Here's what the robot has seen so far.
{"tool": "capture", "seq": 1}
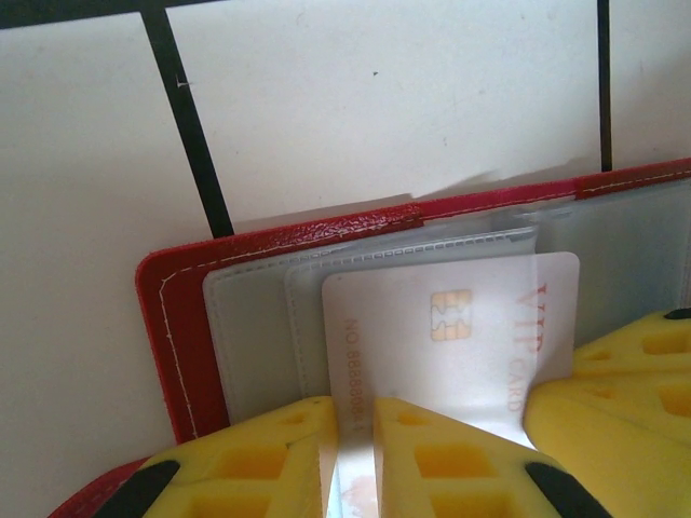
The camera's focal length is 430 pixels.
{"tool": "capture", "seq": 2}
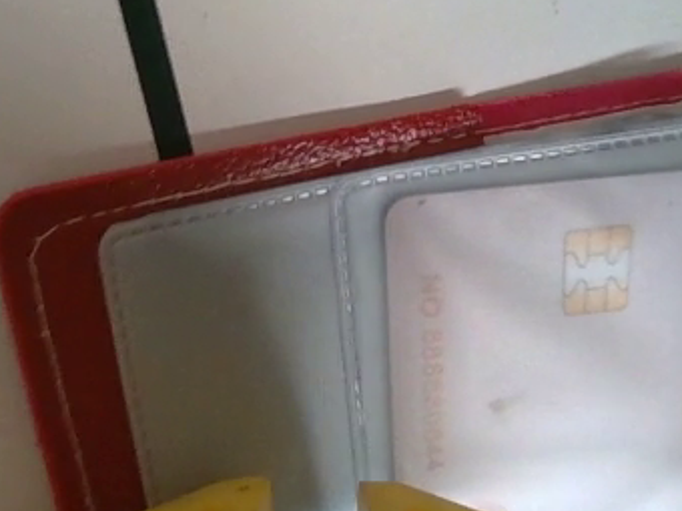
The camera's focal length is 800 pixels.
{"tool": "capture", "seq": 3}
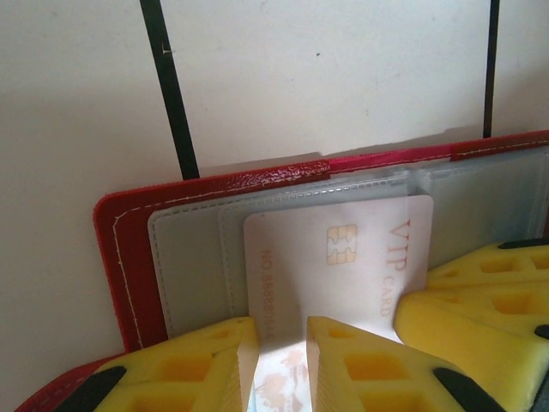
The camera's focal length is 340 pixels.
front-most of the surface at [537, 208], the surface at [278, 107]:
surface at [278, 107]
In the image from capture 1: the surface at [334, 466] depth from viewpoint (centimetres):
9.1
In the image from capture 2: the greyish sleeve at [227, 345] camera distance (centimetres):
9.1
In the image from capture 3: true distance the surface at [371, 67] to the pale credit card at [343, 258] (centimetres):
5.2
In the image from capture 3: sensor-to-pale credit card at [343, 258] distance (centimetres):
9.3
